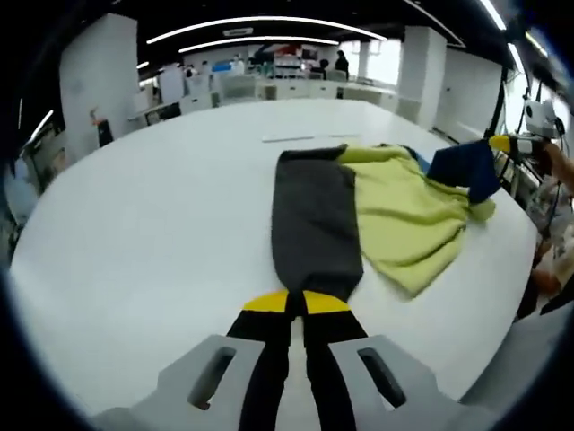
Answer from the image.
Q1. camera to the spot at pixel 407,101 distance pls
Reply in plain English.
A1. Looking through the camera, the spot at pixel 407,101 is about 2574 mm away.

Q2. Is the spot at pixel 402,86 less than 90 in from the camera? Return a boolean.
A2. False

